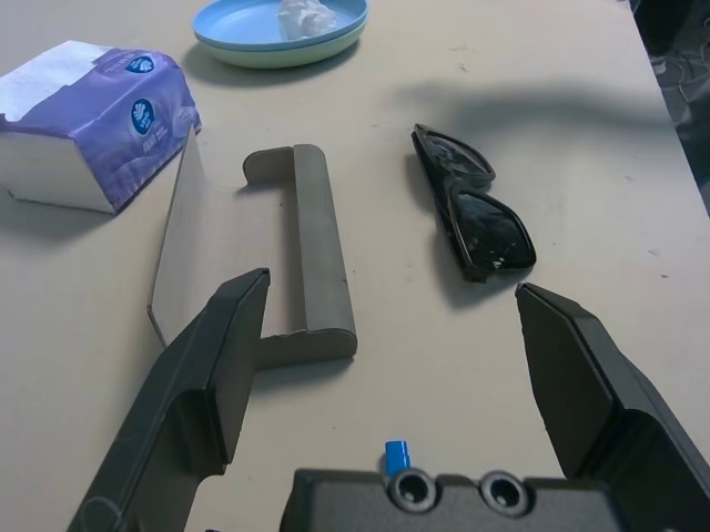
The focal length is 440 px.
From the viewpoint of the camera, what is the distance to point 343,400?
0.673 feet

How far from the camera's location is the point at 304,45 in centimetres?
42.7

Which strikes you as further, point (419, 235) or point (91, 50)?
point (91, 50)

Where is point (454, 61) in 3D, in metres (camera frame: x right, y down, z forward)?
(0.103, -0.214, 0.450)

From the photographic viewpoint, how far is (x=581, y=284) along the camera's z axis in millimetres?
245

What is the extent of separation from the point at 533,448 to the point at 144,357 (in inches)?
7.62

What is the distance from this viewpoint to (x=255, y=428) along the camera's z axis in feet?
0.652

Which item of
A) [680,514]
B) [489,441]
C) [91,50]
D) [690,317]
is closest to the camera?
[680,514]

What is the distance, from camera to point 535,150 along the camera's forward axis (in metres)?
0.336

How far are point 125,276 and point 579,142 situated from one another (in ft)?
1.123

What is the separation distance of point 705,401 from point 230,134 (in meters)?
0.365

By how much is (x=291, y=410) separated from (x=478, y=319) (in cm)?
10.7

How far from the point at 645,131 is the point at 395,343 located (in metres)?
0.286

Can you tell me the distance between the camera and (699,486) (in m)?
0.066

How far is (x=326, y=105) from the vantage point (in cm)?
39.9

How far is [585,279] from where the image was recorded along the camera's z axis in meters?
0.246

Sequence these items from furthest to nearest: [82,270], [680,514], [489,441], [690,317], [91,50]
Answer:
[91,50] → [82,270] → [690,317] → [489,441] → [680,514]

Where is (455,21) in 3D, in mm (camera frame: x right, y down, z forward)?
(122, -299, 524)

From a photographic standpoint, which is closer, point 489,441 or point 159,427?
point 159,427

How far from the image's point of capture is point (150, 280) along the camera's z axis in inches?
10.43

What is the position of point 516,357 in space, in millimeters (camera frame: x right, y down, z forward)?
(80, 44, 215)

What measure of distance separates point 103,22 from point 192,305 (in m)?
0.544

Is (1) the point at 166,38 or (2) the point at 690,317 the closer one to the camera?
(2) the point at 690,317
